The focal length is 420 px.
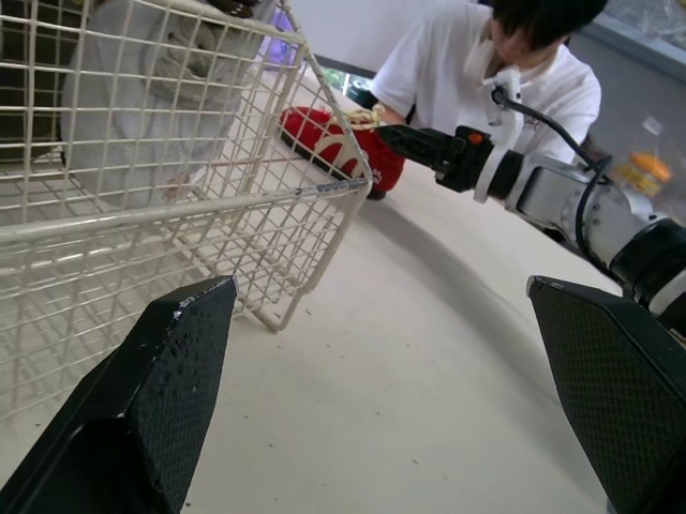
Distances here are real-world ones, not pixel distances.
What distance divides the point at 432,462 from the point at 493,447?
5.0 cm

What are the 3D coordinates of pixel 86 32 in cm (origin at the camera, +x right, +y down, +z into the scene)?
(-9.5, -8.5, 15.3)

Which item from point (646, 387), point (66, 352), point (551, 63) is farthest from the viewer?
point (551, 63)

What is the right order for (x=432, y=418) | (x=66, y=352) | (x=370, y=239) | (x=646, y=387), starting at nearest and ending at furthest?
(x=646, y=387) → (x=66, y=352) → (x=432, y=418) → (x=370, y=239)

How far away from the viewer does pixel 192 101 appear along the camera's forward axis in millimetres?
193

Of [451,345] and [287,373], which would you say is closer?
[287,373]

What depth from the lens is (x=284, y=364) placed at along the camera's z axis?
0.215 metres

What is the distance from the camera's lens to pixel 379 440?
0.205 meters

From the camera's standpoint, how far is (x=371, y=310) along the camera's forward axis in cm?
28.7

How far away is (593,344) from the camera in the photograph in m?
0.076

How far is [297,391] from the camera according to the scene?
20.5 centimetres

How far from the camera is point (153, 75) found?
175mm

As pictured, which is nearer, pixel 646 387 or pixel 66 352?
pixel 646 387

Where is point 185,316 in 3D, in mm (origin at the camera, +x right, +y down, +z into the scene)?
(-27, 9, 73)

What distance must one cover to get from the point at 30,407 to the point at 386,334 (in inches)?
7.38

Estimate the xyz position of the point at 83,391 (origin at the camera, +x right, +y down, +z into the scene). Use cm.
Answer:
(-3.8, 1.9, 6.0)

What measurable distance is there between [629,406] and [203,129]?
202mm

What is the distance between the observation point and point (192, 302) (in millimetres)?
76

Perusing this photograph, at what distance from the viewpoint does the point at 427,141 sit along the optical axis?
368mm

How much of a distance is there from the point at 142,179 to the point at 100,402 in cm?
17.1

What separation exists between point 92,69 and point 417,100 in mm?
970

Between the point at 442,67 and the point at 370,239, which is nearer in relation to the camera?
the point at 370,239

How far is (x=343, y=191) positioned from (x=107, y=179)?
0.110 m
